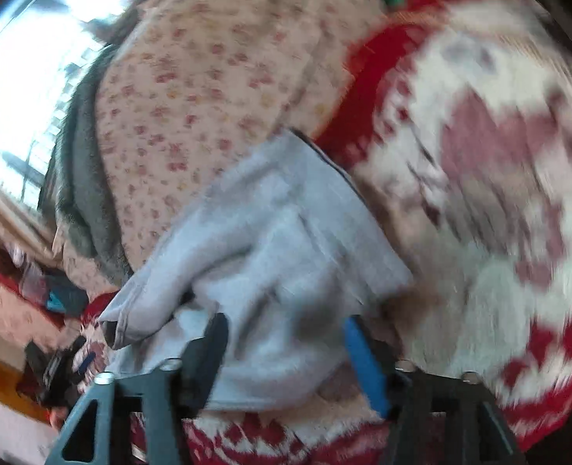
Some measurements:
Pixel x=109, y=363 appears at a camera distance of 54.3cm.
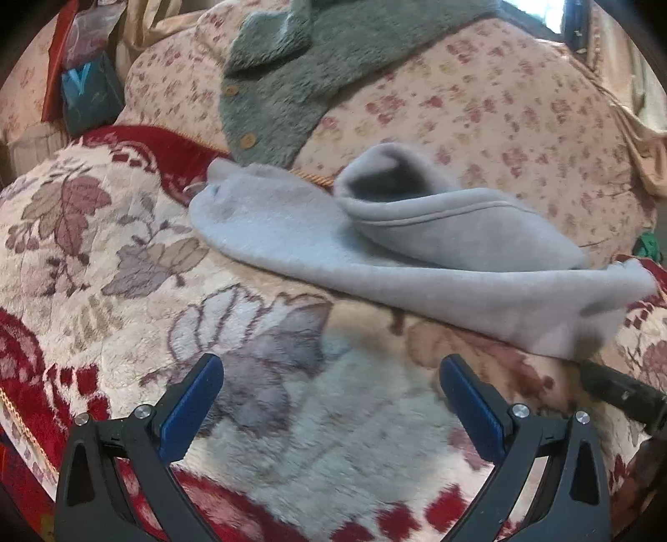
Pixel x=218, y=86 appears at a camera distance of 35.6cm.
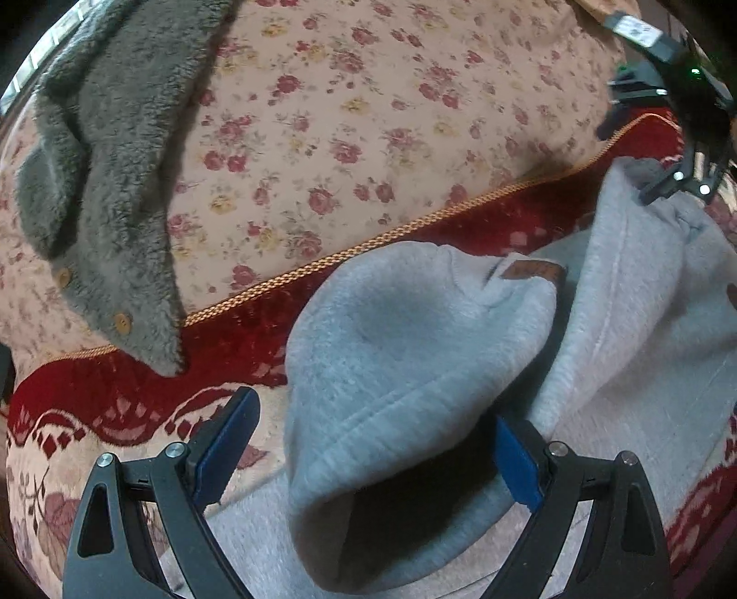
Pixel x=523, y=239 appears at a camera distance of 29.0cm.
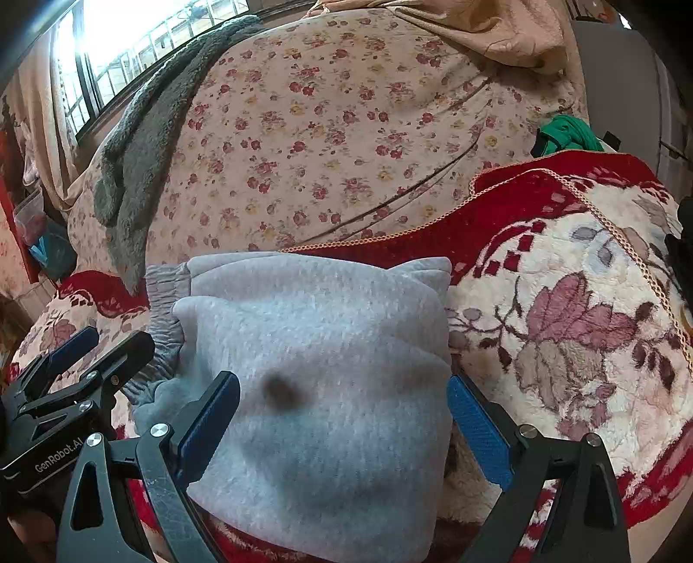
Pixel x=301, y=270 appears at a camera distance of 19.1cm.
